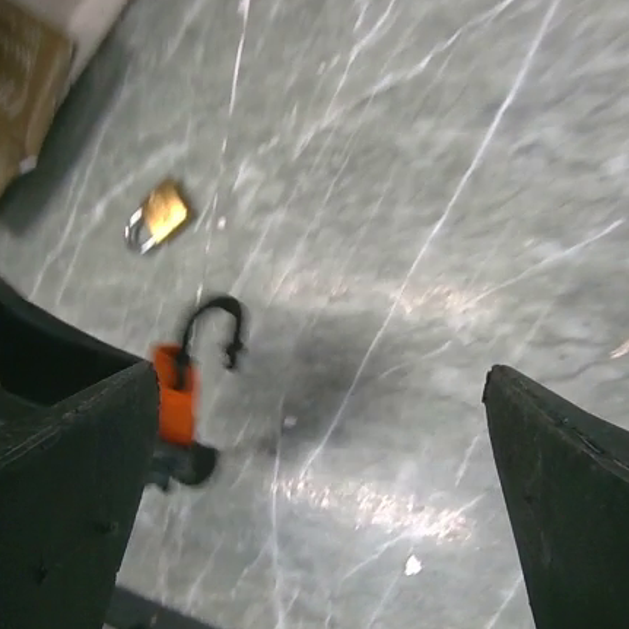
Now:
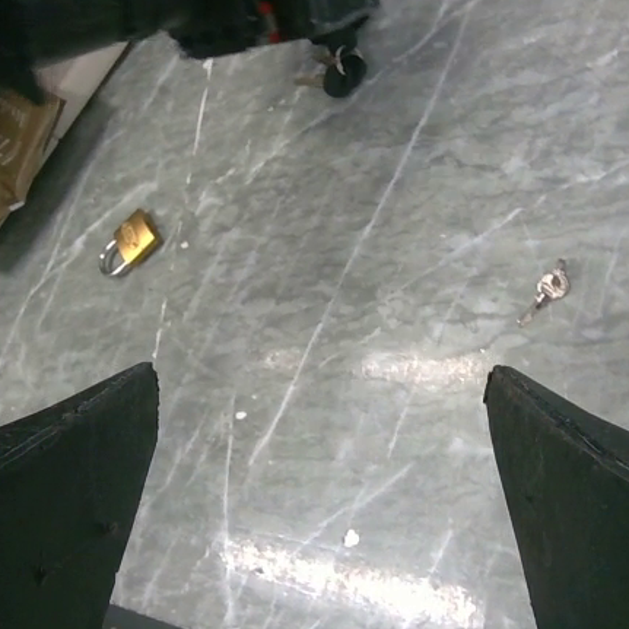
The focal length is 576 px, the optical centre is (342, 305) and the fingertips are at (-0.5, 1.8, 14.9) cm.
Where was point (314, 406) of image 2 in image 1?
[373, 421]
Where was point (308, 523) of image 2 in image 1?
[365, 544]
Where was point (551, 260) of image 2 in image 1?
out of view
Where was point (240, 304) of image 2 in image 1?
[287, 298]
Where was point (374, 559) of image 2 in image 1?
[437, 590]
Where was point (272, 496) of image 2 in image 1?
[325, 511]
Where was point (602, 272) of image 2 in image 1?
out of view
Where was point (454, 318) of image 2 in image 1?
[537, 340]
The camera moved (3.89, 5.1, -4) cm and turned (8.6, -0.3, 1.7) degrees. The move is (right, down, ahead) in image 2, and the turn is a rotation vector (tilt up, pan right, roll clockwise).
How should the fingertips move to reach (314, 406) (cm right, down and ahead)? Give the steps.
Match in image 1: (373, 421)
Lens distortion: small
With the camera's turn undone = (373, 421) rotated by (-8.6, 0.3, -1.7) degrees = (382, 513)
Disparity in y = 513 - 406 = 107 px
Pixels from centre = 513 - 305 = 208 px
Depth = (focal length × move down - pixels from centre × move ahead) / disparity = (576 × 5.1 - 208 × (-4)) / 107 = (2937.6 - (-832)) / 107 = 3769.6 / 107 = 35.2 cm
Right of the camera = (x - centre x) × depth / focal length = (314 - 342) × 35.2 / 576 = -1.7 cm
Down from the camera = (y - centre y) × depth / focal length = (406 - 305) × 35.2 / 576 = 6.2 cm
From the fingertips = (right, down, depth) - fingertips = (-1.7, 6.2, 35.2) - (-0.5, 1.8, 14.9) = (-1.2, 4.4, 20.3) cm
Is that point where the fingertips would close? no
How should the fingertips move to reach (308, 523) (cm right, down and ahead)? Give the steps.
Match in image 1: (365, 544)
Lens distortion: small
With the camera's turn undone = (365, 544) rotated by (-8.6, 0.3, -1.7) degrees = (379, 652)
Disparity in y = 652 - 523 = 129 px
Pixels from centre = 652 - 305 = 347 px
Depth = (focal length × move down - pixels from centre × move ahead) / disparity = (576 × 5.1 - 347 × (-4)) / 129 = (2937.6 - (-1388)) / 129 = 4325.6 / 129 = 33.5 cm
Right of the camera = (x - centre x) × depth / focal length = (308 - 342) × 33.5 / 576 = -2.0 cm
Down from the camera = (y - centre y) × depth / focal length = (523 - 305) × 33.5 / 576 = 12.7 cm
From the fingertips = (right, down, depth) - fingertips = (-2.0, 12.7, 33.5) - (-0.5, 1.8, 14.9) = (-1.5, 10.9, 18.6) cm
Is that point where the fingertips would close? no
